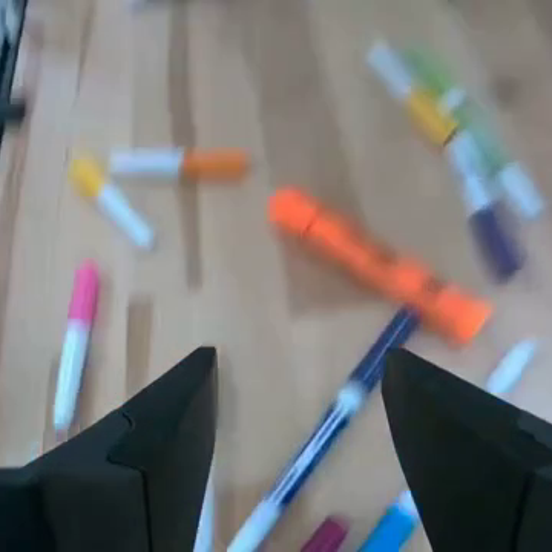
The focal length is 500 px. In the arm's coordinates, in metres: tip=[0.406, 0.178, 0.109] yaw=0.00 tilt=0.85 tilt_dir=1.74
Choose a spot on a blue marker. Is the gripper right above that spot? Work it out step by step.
Blue marker: at (336, 422)
Where the gripper would land: (329, 445)
Gap right in the picture ≈ 0.003 m
Gap up in the picture ≈ 0.010 m
Picture right, in the arm's axes = (cos(yaw), sin(yaw)) = (cos(0.00), sin(0.00)) = (1.000, 0.000)
Picture up, in the arm's axes = (-sin(yaw), cos(yaw)) = (0.000, 1.000)
Move = gap right × picture right + gap up × picture up = 0.003 × (1.000, 0.000) + 0.010 × (0.000, 1.000) = (0.003, 0.010) m
New position = tip + move = (0.406, 0.178) + (0.003, 0.010) = (0.409, 0.188) m
Length of the move = √(0.003² + 0.010²) = 0.010 m
Lined up (within 0.02 m)? 0.010 < 0.02, so yes
